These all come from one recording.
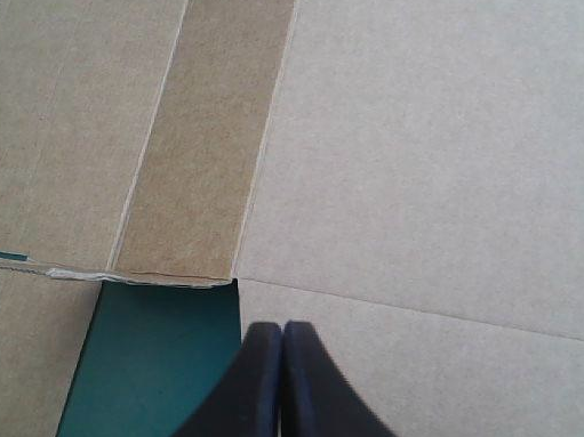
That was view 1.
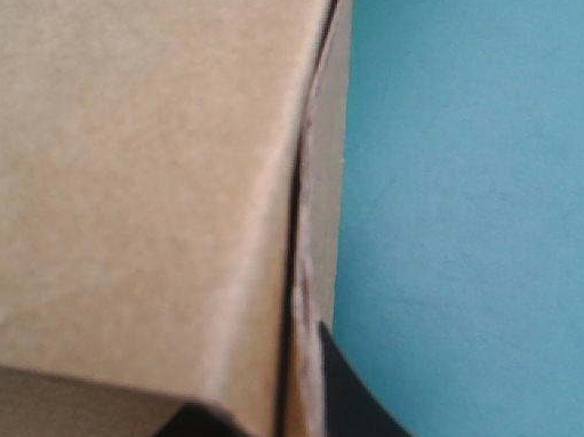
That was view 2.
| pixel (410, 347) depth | 11.1 inches |
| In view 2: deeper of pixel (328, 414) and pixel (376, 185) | Pixel (376, 185) |
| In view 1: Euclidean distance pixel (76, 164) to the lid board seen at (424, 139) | 8.3 inches |
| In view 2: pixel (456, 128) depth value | 11.9 inches |
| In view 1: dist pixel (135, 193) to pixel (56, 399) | 4.7 inches |
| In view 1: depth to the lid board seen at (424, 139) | 11.3 inches |
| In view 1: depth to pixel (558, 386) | 9.1 inches |
